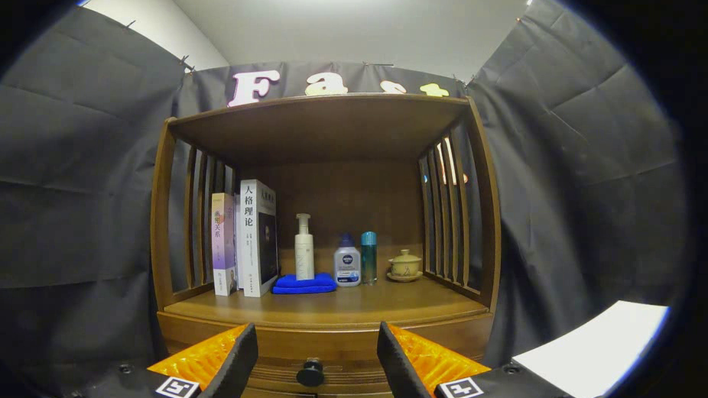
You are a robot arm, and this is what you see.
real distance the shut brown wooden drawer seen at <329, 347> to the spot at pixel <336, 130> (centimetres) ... 44.9
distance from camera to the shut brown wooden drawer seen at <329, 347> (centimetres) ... 27.9
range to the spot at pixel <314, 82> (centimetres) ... 102.0
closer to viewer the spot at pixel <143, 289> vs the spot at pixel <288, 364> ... spot at pixel <288, 364>
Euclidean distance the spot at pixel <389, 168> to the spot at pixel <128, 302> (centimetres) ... 104.2
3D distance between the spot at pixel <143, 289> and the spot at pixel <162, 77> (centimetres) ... 124.4
